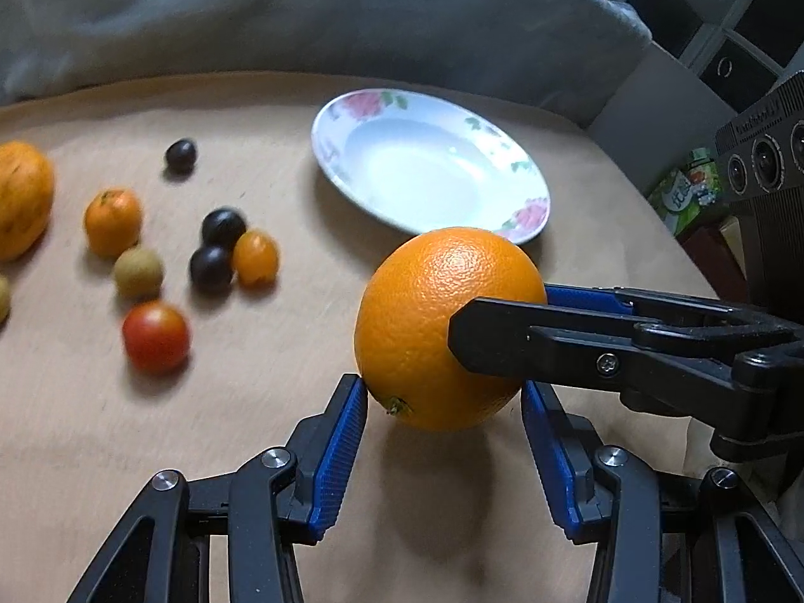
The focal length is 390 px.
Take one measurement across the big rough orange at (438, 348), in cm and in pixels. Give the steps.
Actual size ≈ 6.3 cm
Edges: (415, 426), (475, 229)
Size in the image = √((475 - 415)² + (426 - 229)²) = 206 px
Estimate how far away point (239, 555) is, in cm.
4.6
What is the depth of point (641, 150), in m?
0.63
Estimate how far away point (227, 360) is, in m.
0.15
